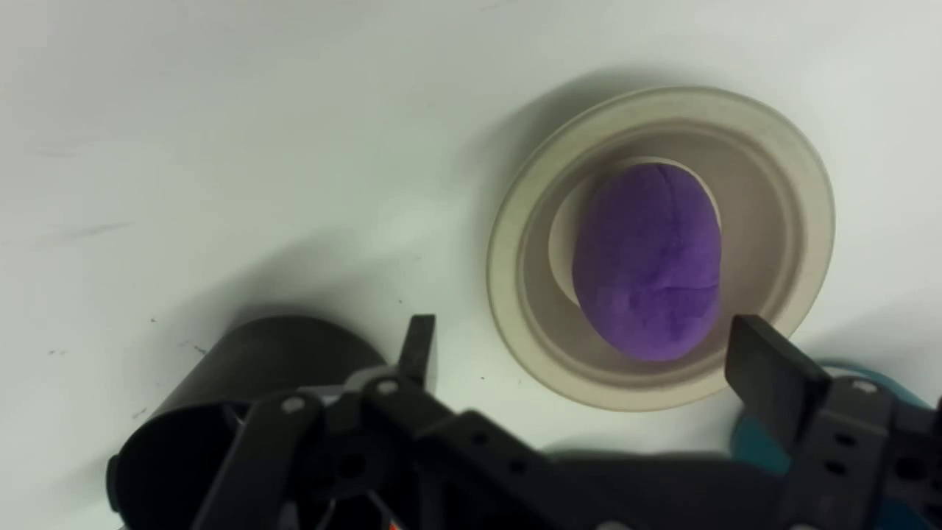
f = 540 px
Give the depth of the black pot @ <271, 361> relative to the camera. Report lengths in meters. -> 0.235 m
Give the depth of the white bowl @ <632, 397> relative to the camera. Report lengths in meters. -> 0.280 m
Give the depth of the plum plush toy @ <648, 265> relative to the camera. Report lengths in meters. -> 0.217 m
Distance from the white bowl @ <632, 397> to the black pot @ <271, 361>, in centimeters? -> 17.8 cm
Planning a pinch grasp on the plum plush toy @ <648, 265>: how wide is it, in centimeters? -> 6.2 cm
